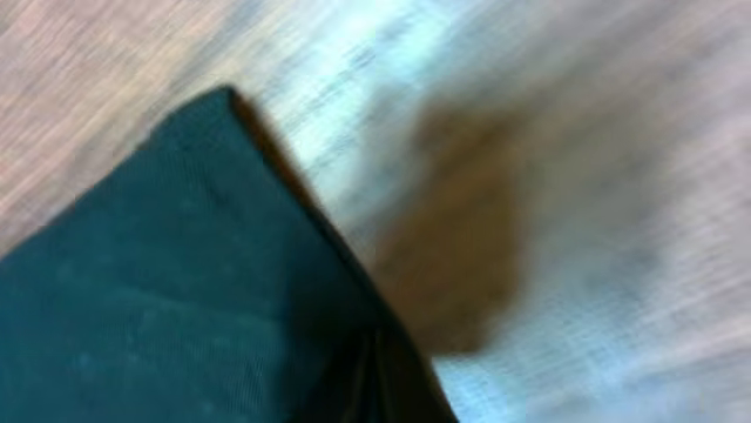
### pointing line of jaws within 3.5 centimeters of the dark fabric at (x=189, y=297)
no

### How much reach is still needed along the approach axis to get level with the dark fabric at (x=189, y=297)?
1.3 centimeters

